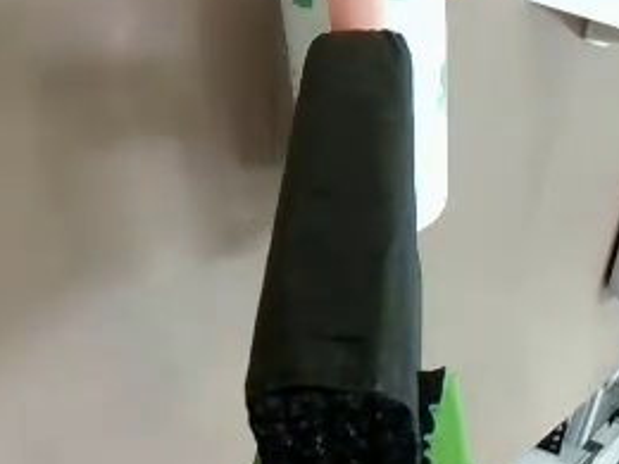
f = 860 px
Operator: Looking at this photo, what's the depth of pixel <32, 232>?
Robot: around 19.6 centimetres
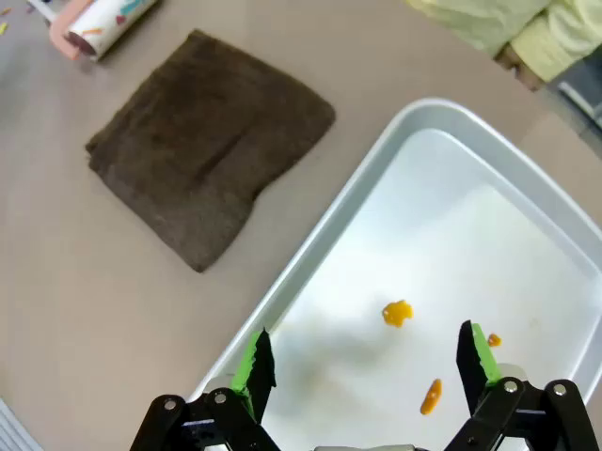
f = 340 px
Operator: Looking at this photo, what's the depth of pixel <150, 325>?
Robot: around 24.3 centimetres
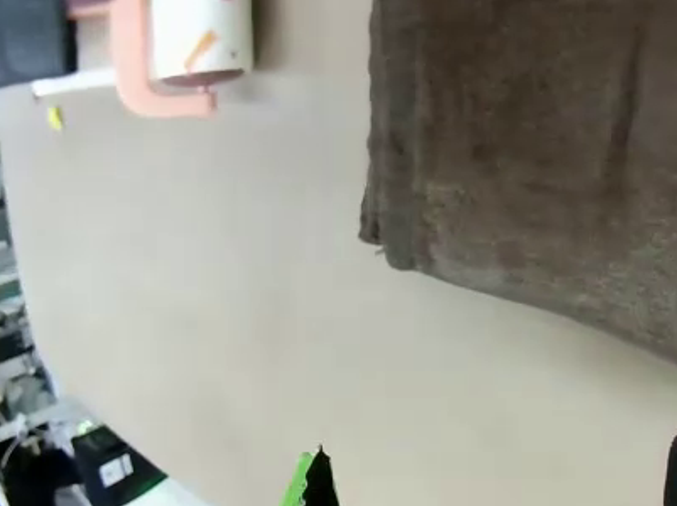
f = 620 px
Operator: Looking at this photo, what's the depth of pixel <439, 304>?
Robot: around 26.8 centimetres
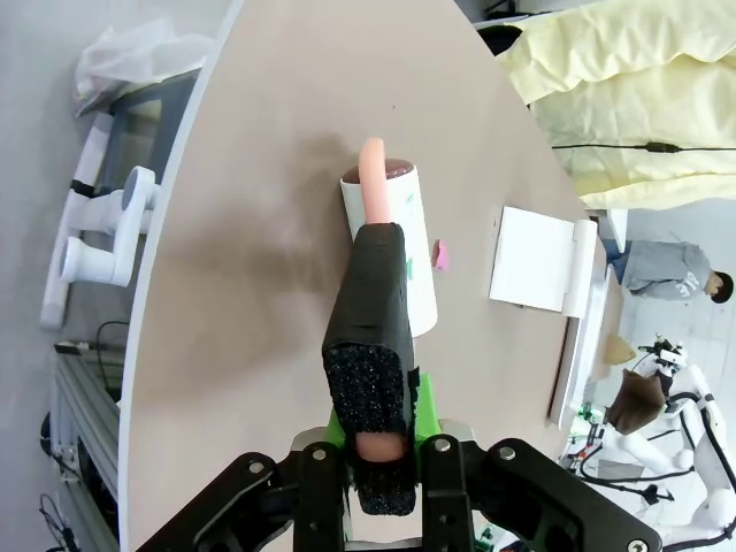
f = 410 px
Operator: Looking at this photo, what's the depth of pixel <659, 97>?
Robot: around 51.6 centimetres
